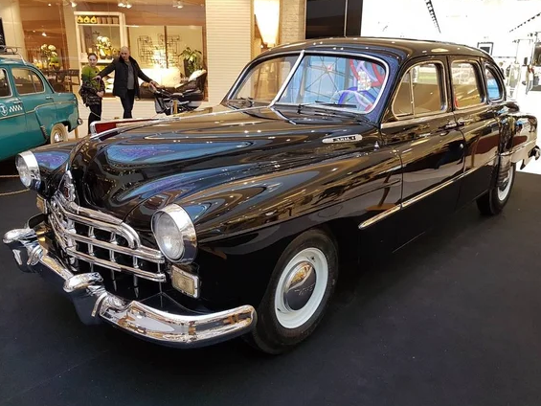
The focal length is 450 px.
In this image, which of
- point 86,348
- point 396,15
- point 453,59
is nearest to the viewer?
point 86,348

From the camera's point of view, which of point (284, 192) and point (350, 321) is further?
point (350, 321)

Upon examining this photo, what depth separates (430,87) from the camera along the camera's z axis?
3.41m

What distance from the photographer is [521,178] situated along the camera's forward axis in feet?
21.0

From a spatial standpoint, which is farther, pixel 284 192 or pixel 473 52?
pixel 473 52

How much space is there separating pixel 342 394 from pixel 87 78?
749cm

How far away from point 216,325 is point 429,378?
3.80ft

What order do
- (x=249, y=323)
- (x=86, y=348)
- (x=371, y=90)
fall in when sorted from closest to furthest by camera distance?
(x=249, y=323), (x=86, y=348), (x=371, y=90)

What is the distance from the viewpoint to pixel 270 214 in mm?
2057

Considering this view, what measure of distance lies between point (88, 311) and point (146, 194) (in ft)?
1.98

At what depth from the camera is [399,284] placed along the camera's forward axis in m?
3.26

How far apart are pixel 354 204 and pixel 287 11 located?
7.97 metres

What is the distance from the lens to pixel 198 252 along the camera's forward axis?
6.17 feet

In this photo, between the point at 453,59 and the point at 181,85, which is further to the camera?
the point at 181,85

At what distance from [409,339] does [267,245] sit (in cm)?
115

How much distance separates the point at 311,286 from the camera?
2.52 meters

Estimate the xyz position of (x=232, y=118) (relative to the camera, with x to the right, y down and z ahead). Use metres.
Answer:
(-0.26, -0.57, 3.06)

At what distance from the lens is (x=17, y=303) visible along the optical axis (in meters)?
2.98

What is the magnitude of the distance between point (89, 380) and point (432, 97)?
295 centimetres

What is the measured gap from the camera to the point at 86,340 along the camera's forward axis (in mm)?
2578

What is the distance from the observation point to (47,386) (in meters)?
2.22

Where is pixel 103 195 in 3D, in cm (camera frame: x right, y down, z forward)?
(-84, -4, 230)

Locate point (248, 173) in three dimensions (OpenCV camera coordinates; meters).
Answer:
(-0.11, -0.15, 2.33)
